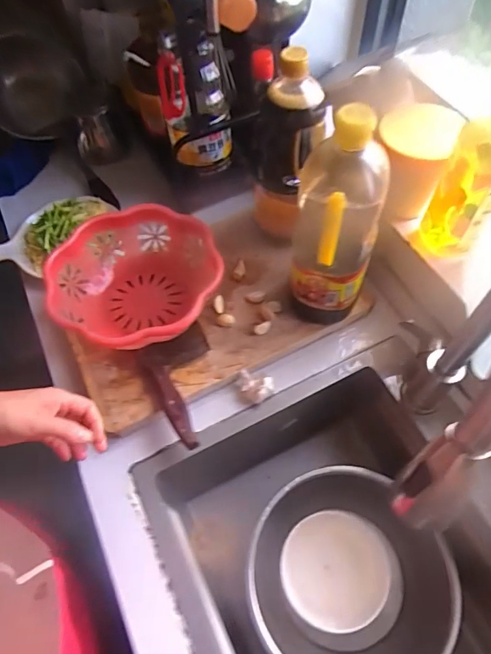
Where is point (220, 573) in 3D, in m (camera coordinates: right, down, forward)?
(-0.036, 0.350, 0.623)

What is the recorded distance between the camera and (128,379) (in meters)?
0.65

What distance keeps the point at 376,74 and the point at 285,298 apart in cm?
38.0

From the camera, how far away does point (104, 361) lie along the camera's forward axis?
65.9 cm

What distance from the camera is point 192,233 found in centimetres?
69.4

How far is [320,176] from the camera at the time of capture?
604mm

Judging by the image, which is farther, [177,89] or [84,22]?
[84,22]

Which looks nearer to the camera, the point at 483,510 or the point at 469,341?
the point at 469,341

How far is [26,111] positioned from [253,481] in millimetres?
1015

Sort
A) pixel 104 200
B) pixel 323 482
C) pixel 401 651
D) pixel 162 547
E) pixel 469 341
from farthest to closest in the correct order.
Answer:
pixel 104 200, pixel 323 482, pixel 401 651, pixel 162 547, pixel 469 341

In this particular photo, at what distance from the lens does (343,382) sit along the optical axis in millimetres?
666

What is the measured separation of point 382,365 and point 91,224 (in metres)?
0.52

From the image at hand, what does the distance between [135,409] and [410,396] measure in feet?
1.28

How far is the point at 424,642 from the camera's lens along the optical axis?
63.1cm

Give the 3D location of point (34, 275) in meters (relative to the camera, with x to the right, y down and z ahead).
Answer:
(-0.373, -0.091, 0.775)

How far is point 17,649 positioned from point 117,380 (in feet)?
1.26

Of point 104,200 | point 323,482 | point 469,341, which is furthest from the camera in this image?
point 104,200

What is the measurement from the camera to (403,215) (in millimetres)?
652

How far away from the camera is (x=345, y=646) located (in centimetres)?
65.3

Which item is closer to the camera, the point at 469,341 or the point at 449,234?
the point at 469,341

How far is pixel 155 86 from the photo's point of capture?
0.78 m

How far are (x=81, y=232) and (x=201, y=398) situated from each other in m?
0.32

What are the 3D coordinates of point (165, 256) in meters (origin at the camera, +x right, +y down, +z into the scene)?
(-0.135, -0.119, 0.739)
